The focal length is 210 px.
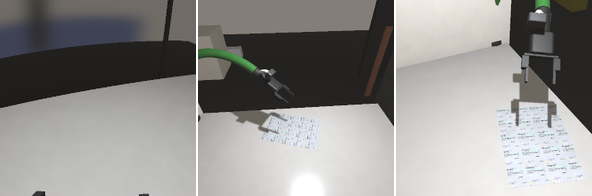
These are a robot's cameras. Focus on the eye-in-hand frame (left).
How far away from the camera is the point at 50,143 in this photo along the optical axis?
20.21 inches

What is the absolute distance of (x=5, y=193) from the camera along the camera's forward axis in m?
0.373

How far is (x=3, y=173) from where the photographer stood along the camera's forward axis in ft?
1.382

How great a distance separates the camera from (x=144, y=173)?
16.48 inches

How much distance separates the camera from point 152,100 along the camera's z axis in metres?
0.695

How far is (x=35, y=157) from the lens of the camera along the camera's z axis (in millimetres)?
467

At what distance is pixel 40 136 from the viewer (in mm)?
536

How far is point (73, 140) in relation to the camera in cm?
52.2

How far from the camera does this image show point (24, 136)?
0.536m
